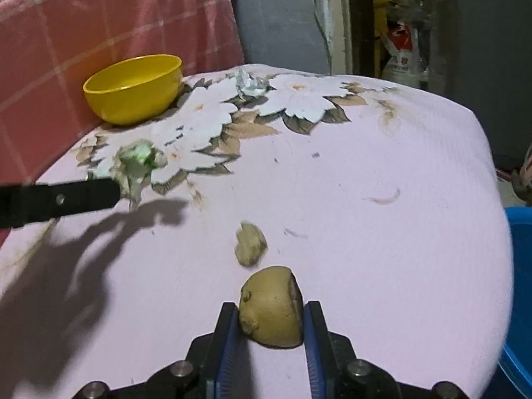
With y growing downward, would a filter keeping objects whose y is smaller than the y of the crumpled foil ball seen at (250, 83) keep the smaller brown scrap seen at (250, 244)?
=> no
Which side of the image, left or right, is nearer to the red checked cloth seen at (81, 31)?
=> left
